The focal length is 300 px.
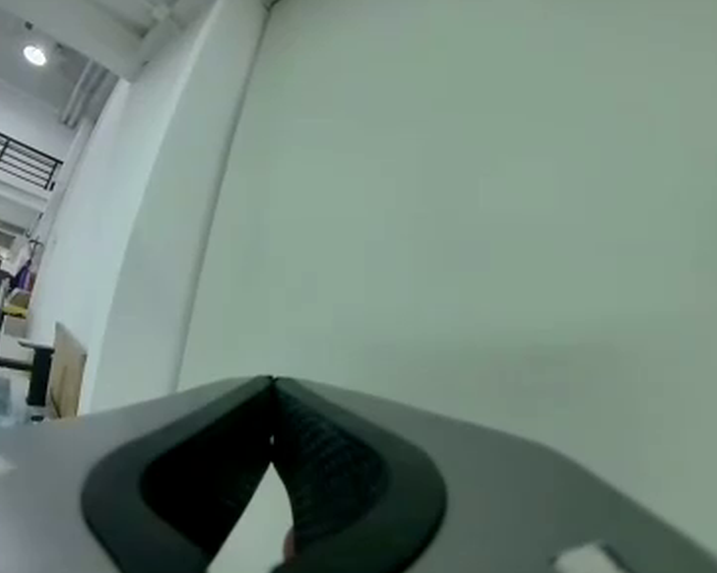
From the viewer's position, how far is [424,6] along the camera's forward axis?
512 mm

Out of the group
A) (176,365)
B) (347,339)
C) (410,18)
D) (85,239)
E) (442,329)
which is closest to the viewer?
(442,329)

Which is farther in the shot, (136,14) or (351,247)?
(136,14)

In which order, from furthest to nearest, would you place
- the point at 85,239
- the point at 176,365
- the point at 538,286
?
the point at 85,239, the point at 176,365, the point at 538,286

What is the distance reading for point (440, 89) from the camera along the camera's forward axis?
1.533ft

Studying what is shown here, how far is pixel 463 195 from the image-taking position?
0.424 metres

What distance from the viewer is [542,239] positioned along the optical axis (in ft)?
1.206

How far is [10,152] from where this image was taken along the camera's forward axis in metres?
2.843

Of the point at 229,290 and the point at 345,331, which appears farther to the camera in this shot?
the point at 229,290

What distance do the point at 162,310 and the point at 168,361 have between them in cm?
13.3

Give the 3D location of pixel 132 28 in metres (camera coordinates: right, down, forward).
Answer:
(-1.362, -1.657, 1.083)

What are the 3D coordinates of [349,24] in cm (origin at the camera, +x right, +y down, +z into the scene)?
(1.9, -68.9, 62.0)

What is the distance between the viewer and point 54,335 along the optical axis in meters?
0.804

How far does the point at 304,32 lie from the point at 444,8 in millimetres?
469

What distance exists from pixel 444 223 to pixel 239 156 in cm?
59.7

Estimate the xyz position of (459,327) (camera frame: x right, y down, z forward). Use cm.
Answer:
(13.2, 5.5, 39.9)

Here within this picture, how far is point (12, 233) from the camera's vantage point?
139.21 inches

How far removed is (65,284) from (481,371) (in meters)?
1.394

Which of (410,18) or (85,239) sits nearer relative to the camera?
(410,18)

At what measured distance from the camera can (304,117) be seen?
0.625 m

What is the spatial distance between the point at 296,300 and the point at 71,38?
2.131 metres

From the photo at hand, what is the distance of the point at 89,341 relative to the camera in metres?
0.547

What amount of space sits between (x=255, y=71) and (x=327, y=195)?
66.9 cm
